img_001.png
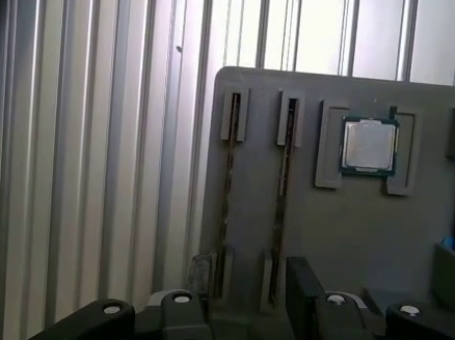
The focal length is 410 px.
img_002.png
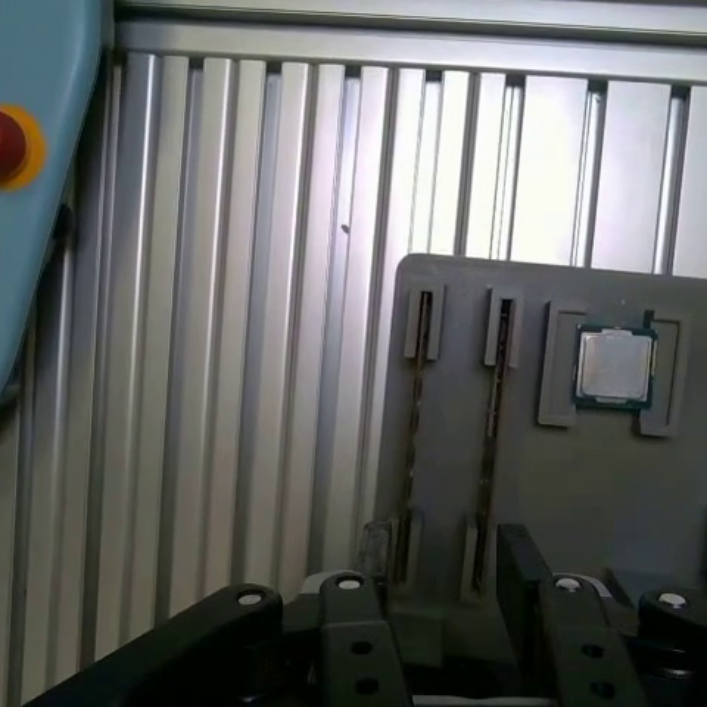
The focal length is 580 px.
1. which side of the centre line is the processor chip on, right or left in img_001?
right
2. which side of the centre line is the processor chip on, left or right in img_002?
right
